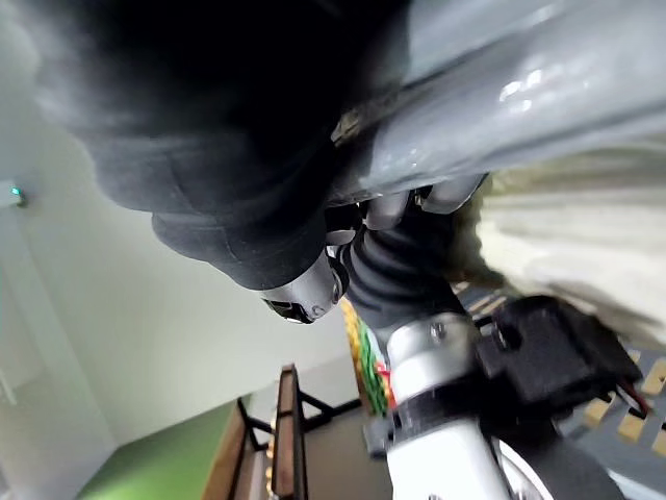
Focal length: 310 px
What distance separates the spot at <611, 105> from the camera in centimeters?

4.3

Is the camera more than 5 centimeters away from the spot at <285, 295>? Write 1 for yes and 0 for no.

1

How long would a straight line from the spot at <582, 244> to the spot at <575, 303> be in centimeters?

3.5

